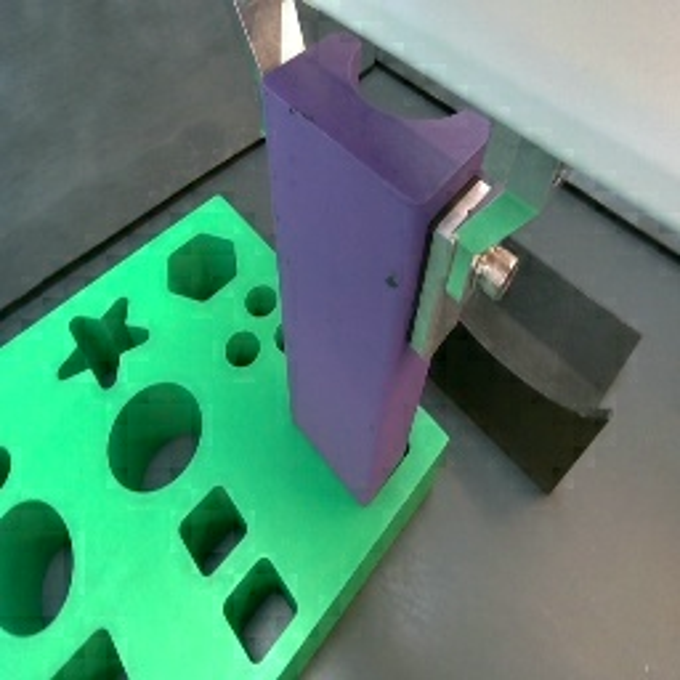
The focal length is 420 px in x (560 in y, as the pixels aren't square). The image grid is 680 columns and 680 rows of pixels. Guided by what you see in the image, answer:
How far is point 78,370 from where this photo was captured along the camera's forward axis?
0.266 meters

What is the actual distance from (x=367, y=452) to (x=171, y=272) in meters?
0.190

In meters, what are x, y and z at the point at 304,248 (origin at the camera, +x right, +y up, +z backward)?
(-0.010, 0.024, -0.143)

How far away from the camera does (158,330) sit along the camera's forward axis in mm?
266

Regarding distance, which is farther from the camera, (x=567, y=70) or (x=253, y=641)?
(x=253, y=641)

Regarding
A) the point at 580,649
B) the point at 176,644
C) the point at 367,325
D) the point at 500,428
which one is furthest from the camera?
the point at 500,428

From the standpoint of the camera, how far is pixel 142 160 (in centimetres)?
38.9

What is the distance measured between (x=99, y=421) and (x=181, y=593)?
9.3cm

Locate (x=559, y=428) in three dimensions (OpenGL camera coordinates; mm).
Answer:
(129, -37, -235)

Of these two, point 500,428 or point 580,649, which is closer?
point 580,649

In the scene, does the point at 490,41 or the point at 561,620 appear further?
the point at 561,620

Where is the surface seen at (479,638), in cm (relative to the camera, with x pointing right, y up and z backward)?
(8.2, -12.3, -22.9)

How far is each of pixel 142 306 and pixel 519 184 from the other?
9.76 inches

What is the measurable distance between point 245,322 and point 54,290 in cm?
19.7

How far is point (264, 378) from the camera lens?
0.250 meters

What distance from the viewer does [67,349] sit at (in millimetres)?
260

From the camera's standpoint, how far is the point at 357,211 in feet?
0.377

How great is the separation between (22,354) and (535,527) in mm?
330

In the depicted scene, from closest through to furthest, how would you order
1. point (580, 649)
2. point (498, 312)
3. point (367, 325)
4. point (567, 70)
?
1. point (567, 70)
2. point (367, 325)
3. point (580, 649)
4. point (498, 312)

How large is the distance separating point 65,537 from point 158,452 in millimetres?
62

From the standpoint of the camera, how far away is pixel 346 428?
0.607 feet

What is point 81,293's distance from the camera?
0.280m

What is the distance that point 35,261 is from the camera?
1.126 ft
